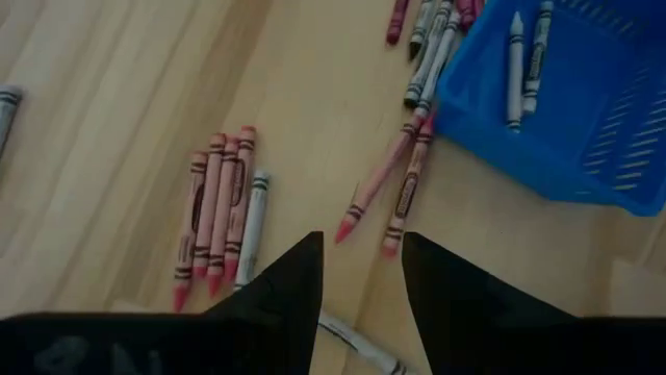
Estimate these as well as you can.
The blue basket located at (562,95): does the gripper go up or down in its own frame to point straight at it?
up
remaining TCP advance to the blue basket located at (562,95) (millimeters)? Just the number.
130
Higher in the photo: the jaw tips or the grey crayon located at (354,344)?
the jaw tips
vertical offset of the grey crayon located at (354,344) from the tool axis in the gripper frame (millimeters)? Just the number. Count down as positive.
88
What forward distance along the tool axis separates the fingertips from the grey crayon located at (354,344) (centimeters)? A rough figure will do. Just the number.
5
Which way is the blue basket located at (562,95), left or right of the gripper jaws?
right
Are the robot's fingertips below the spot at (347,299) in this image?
no
